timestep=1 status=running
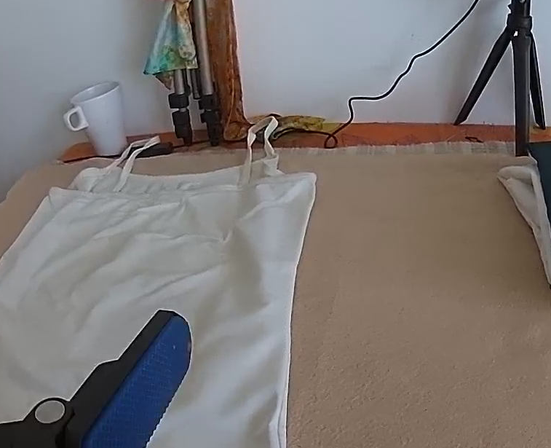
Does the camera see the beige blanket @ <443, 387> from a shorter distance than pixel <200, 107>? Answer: yes
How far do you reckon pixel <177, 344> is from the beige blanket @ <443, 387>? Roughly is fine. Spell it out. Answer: twenty-one centimetres
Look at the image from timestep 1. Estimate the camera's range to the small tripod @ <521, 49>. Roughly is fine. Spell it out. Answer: forty-four centimetres
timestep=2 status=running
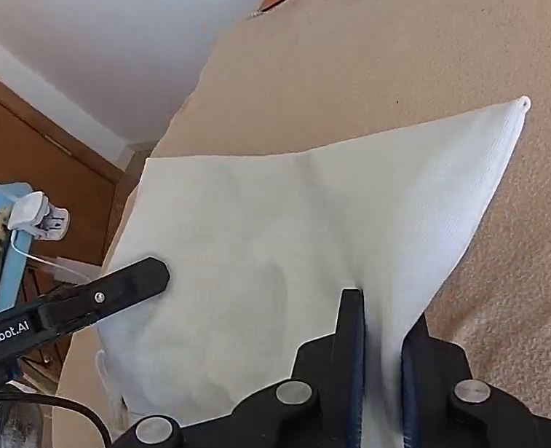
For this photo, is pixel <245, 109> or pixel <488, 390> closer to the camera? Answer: pixel <488, 390>
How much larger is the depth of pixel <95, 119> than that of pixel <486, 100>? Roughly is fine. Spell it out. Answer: one hundred forty centimetres
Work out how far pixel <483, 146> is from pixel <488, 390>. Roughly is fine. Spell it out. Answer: eight centimetres
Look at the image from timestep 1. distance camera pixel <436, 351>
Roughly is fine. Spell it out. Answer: twenty-eight centimetres
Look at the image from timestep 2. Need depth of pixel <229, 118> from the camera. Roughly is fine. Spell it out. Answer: thirty-nine centimetres
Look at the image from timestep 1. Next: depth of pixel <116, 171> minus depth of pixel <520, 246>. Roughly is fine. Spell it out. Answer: twenty-three centimetres
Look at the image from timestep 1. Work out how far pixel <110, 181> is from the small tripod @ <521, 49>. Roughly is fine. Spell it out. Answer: fifty-four centimetres
